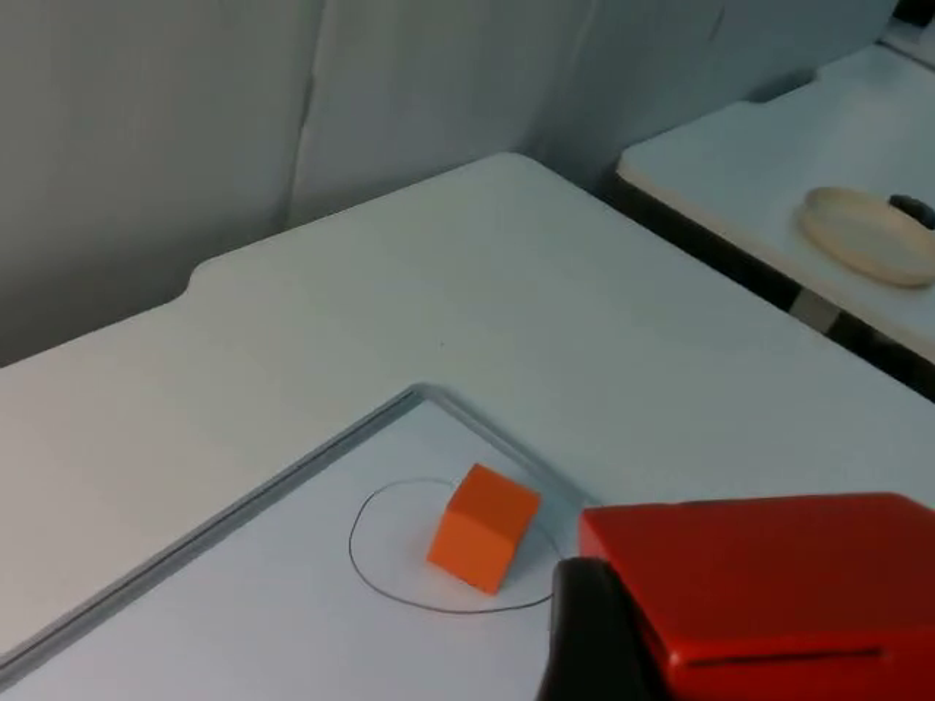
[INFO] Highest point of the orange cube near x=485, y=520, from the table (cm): 6.4
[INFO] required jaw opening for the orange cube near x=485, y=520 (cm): 4.8
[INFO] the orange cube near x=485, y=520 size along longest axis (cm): 7.0
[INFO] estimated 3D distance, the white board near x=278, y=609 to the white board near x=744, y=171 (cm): 109.0
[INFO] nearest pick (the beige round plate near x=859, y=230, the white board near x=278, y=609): white board
